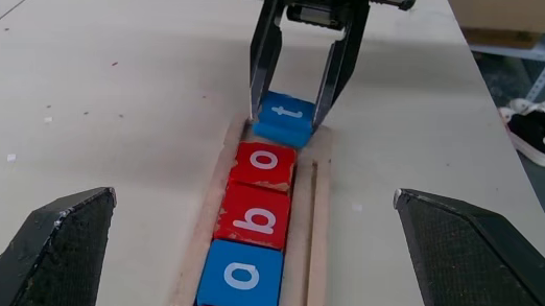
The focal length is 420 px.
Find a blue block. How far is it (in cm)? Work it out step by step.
Pixel: (240, 281)
Opposite edges: (203, 271), (279, 285)
Span in the image = sqrt((279 - 203)^2 + (285 - 271)^2) = 77 px
True span: about 3.1 cm
Distance from the camera = focal length * true span / span in the image = 420 * 3.1 / 77 = 16.9 cm
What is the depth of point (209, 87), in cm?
27.5
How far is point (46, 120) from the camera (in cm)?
24.0
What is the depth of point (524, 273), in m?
0.063
